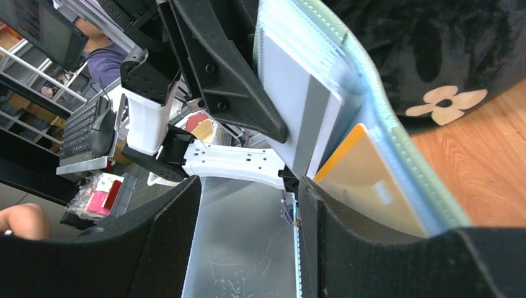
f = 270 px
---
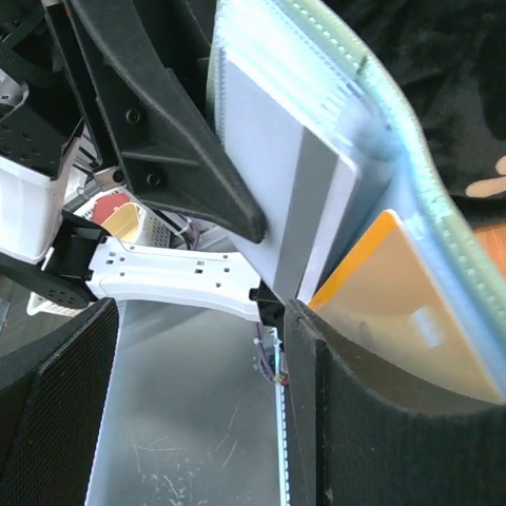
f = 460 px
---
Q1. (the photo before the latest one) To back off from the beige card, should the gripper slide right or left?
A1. left

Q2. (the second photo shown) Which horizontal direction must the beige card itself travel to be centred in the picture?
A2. left

